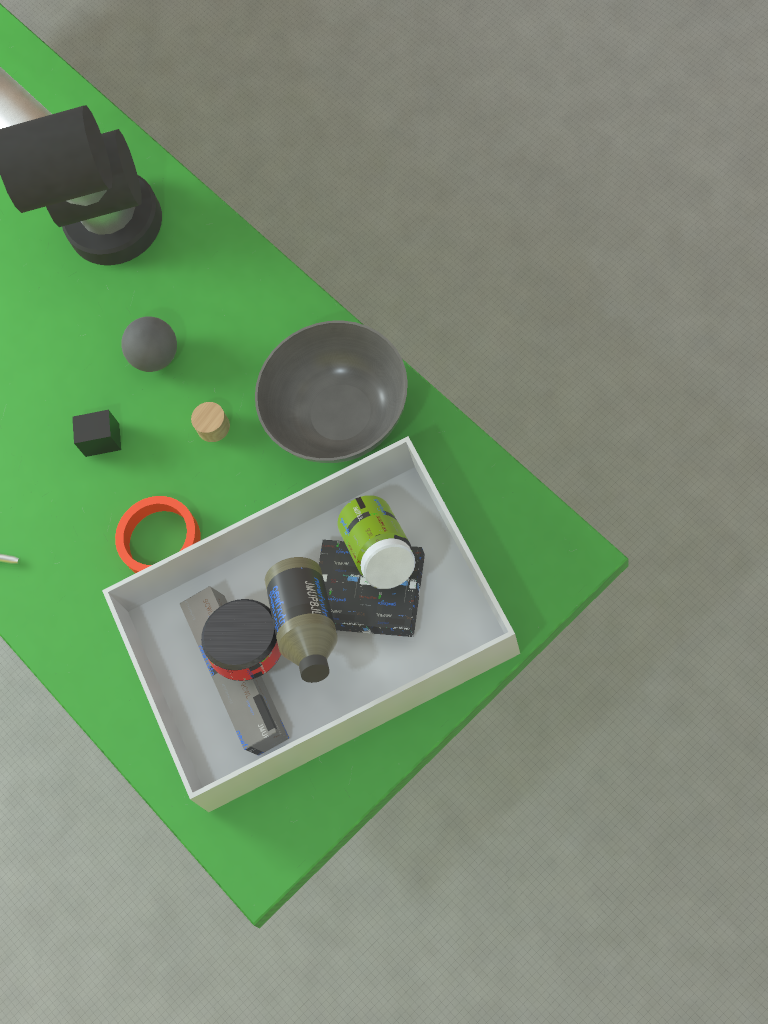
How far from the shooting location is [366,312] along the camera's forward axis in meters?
2.63

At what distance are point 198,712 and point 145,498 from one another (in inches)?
10.35

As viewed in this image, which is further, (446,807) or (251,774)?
(446,807)

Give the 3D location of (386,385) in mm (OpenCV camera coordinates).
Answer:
(3, -148, 1794)

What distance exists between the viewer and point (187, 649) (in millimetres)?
1729

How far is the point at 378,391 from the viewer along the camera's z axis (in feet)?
5.92

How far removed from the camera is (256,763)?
159.3cm

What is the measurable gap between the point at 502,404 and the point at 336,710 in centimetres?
97.0

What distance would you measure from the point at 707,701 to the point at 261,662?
3.032 ft

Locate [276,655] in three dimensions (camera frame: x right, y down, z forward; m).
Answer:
(-0.115, 0.153, 1.635)

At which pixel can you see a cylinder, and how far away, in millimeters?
(210, 422), 1802 millimeters

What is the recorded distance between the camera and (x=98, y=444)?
181.7 centimetres

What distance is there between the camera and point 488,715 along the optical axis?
2.34m

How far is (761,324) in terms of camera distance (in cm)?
250.6

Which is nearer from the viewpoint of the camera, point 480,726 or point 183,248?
point 183,248

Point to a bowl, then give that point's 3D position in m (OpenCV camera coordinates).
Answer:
(331, 391), at (-0.062, -0.143, 1.818)

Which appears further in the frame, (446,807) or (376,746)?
(446,807)

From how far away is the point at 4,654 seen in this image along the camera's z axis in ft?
8.21

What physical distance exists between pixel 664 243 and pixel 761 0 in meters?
0.52
